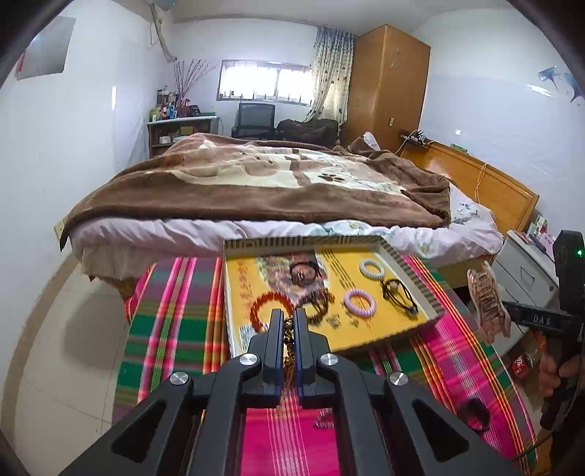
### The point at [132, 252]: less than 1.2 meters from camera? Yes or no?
yes

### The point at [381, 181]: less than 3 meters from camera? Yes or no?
yes

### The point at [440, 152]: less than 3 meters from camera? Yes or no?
yes

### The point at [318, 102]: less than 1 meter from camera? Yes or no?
no

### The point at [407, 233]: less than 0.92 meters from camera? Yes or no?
yes

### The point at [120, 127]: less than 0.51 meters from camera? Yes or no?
no

